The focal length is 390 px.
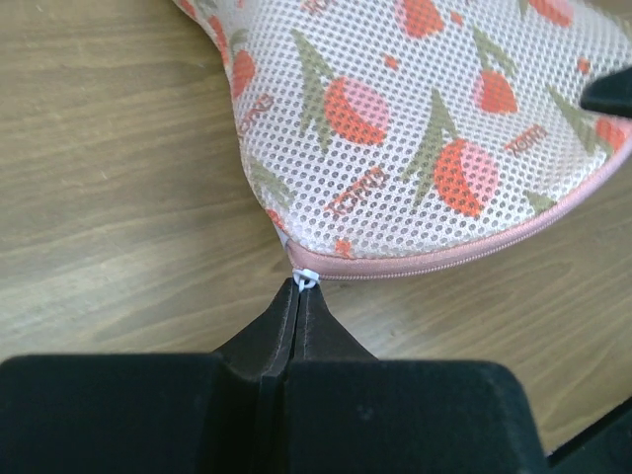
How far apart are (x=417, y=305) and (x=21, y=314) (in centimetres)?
22.1

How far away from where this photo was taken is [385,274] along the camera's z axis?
13.9 centimetres

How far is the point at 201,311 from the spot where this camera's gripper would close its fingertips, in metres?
0.088

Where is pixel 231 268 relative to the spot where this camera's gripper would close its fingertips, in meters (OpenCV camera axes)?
(-0.043, -0.004, 0.072)

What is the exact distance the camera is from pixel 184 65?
0.766ft

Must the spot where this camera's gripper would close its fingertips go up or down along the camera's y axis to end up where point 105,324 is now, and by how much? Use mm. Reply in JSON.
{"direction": "down", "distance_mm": 24}

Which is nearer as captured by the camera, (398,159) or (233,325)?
(398,159)

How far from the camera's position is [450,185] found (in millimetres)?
138

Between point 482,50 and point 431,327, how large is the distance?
6.56 inches

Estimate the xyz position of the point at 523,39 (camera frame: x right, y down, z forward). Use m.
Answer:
(0.088, -0.087, 0.164)

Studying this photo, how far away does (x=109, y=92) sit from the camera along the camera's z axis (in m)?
0.217

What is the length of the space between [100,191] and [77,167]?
0.017 m

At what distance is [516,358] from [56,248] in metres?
0.297

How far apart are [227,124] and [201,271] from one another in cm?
9.0

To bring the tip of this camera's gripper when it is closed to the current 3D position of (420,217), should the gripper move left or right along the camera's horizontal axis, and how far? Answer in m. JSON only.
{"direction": "right", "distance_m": 0.042}

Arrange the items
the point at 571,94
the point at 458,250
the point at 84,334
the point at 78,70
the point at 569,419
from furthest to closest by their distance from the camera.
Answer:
the point at 569,419
the point at 78,70
the point at 84,334
the point at 571,94
the point at 458,250

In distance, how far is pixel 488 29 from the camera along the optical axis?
0.539 ft

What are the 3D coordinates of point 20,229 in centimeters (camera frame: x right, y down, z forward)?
(-15.0, -0.6, 19.2)

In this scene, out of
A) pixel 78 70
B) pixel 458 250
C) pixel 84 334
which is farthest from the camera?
pixel 78 70

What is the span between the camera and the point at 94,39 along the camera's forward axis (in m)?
0.219

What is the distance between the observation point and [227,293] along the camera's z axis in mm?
218

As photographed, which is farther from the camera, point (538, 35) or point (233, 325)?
point (233, 325)

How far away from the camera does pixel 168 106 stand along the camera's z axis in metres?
0.226

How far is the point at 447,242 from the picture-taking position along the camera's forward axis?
13.3 cm

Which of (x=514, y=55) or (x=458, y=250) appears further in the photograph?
(x=514, y=55)

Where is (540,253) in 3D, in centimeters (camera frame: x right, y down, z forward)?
(17.2, 0.9, 29.7)

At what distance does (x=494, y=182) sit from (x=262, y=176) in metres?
0.084
